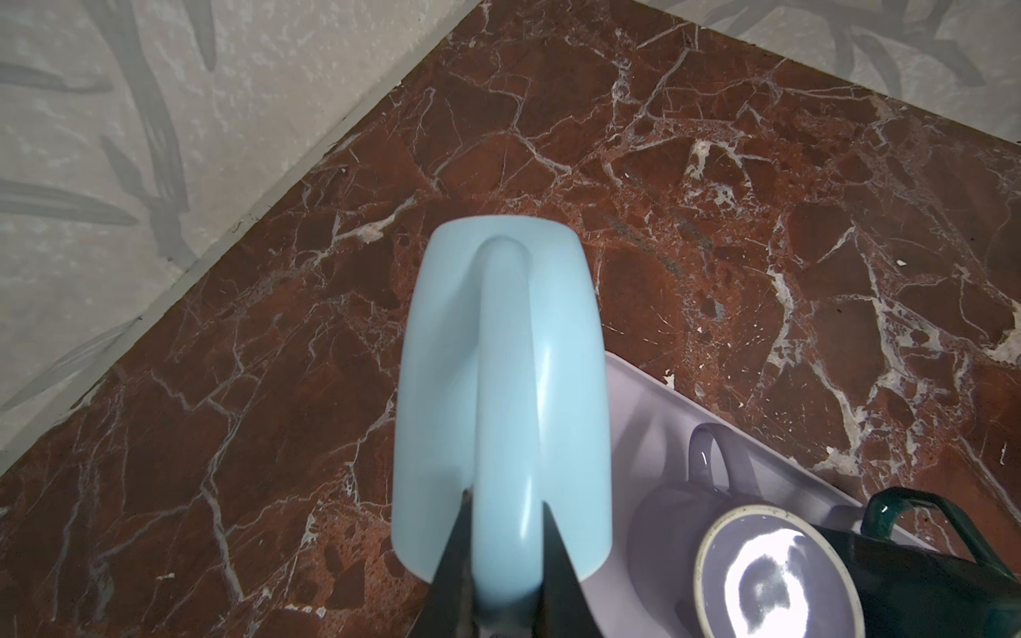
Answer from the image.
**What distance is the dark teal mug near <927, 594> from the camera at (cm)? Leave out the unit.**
15.8

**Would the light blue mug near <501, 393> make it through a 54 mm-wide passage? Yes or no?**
no

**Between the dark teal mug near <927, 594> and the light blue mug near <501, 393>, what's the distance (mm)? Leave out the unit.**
227

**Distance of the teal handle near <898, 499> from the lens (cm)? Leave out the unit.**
22.8

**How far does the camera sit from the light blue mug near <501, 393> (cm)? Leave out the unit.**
7.4

